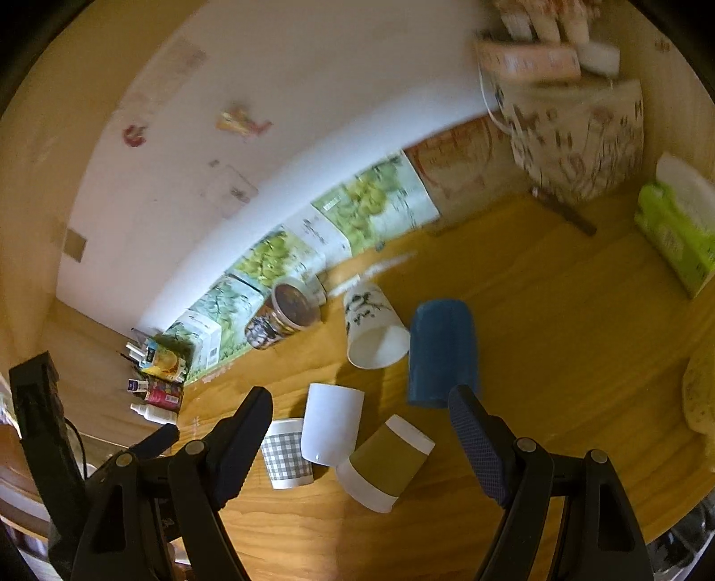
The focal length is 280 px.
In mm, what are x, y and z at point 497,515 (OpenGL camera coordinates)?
(127, -188, -187)

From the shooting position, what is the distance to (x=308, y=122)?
0.912 feet

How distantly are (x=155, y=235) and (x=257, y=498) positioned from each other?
0.46m

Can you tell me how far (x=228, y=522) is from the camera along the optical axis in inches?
13.46

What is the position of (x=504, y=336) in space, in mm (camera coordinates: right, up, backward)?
(148, -21, -261)

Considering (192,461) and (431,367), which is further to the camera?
(431,367)

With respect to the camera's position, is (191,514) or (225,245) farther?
(225,245)

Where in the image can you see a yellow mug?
(700, 398)

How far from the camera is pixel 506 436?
0.08m

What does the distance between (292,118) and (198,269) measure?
0.32 metres

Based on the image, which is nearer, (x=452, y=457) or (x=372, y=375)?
(x=452, y=457)

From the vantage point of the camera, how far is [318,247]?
459 millimetres

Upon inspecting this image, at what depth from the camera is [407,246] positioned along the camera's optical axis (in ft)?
1.26

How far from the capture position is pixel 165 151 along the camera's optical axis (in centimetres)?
25.1

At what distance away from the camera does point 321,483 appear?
0.30 metres

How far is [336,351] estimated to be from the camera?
1.224 feet

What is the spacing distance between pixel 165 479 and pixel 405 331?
0.25m

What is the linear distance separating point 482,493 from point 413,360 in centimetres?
15.2
